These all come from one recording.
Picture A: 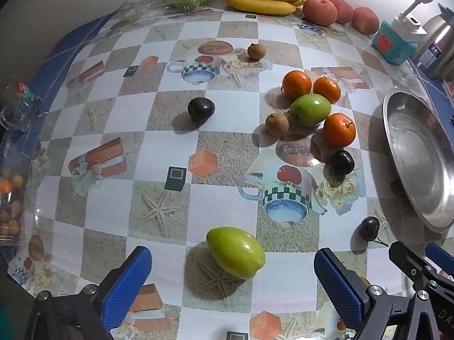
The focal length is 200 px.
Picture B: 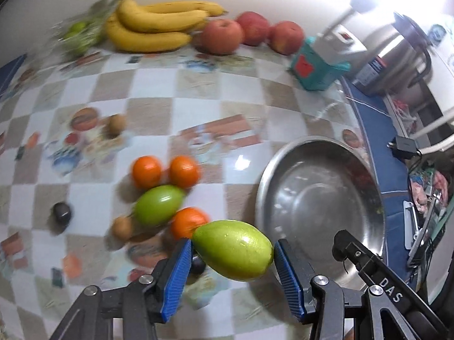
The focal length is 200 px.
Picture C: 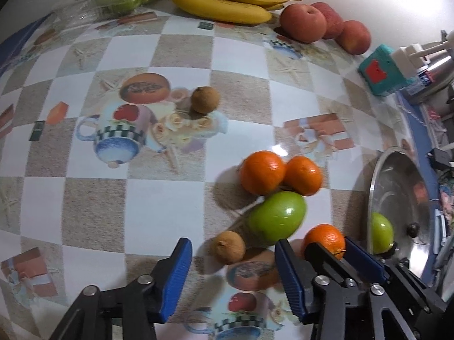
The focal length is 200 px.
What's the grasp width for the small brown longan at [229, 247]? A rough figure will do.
2 cm
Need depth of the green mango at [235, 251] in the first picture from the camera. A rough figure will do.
15 cm
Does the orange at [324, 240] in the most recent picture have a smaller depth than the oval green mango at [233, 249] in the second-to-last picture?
no
